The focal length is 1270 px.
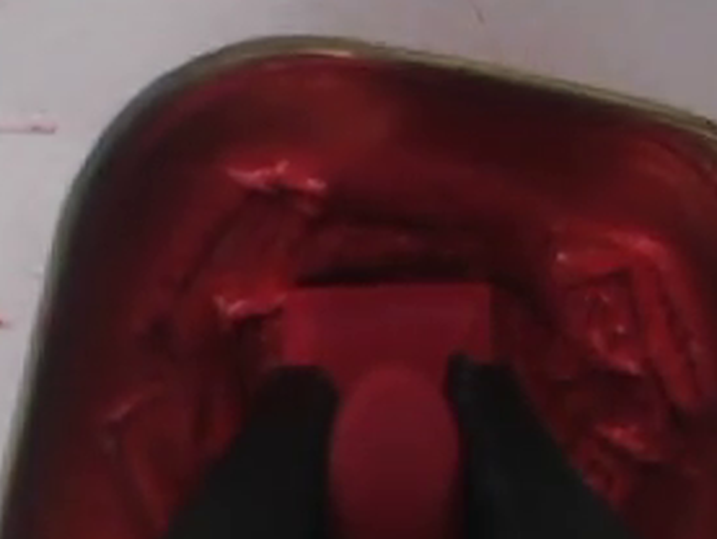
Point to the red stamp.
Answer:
[389, 452]

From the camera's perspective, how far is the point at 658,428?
0.15m

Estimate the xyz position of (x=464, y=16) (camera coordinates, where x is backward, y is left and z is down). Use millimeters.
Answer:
(-185, -16, -37)

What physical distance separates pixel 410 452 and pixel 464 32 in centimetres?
10.0

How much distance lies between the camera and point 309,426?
103 millimetres

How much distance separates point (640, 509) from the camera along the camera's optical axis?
14.7cm

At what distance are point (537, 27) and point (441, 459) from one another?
0.332 feet

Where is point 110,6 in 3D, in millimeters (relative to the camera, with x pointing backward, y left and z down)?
(-185, 37, -39)

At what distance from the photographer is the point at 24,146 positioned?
0.616 ft

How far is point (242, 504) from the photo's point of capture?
9.2 centimetres

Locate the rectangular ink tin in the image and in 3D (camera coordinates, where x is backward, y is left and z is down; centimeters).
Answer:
(687, 309), at (-14.7, -3.7, 0.4)

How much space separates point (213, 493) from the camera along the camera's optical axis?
0.09 meters

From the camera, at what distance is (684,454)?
14.7 centimetres

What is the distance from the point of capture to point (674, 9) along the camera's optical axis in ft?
0.61

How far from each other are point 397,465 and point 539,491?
1.1cm
